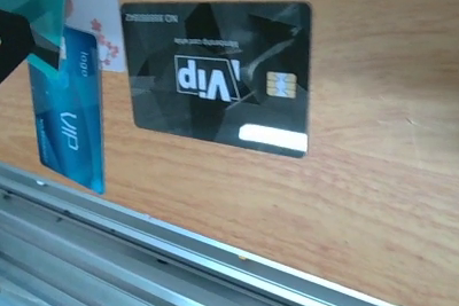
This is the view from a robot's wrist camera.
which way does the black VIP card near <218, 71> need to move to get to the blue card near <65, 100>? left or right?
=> left
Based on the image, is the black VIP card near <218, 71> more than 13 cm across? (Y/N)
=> N
